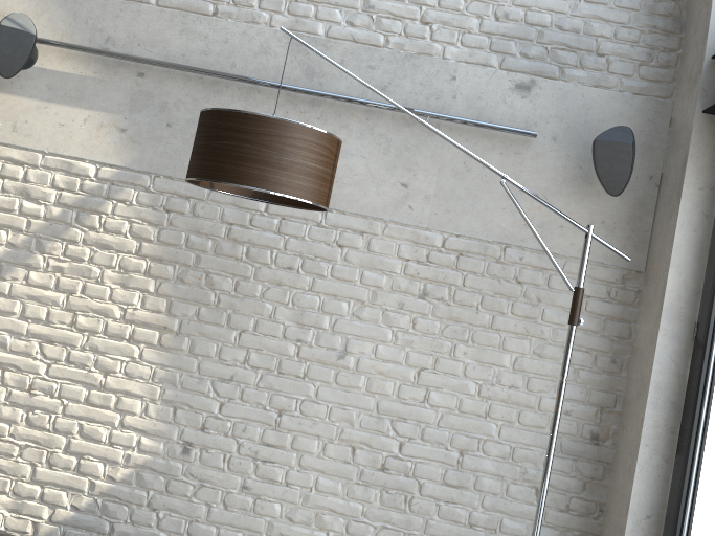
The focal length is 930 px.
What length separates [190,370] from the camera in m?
4.22

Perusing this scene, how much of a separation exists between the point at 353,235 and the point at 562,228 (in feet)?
3.08

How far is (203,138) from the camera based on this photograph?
3.34 m

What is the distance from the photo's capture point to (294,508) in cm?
420

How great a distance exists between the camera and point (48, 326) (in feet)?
13.9

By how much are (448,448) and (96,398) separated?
62.8 inches

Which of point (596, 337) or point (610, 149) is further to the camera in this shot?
point (596, 337)

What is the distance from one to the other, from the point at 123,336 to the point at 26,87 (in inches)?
49.8

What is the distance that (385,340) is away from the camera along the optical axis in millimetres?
4209

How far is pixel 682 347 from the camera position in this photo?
3.84 m

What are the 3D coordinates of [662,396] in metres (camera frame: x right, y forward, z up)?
(1.22, 3.84, -0.51)

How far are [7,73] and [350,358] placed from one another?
202 cm

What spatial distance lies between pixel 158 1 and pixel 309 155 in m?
1.50

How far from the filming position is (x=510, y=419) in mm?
4185

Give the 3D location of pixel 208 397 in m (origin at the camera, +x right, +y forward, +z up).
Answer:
(-0.67, 4.22, -0.58)

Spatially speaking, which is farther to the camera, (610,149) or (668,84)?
(668,84)

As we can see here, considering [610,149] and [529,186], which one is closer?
[610,149]

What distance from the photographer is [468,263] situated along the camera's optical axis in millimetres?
4205

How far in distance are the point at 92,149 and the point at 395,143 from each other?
4.63ft

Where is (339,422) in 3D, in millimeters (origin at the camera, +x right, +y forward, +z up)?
(-82, 4214, -685)

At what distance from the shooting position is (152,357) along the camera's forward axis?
423 centimetres
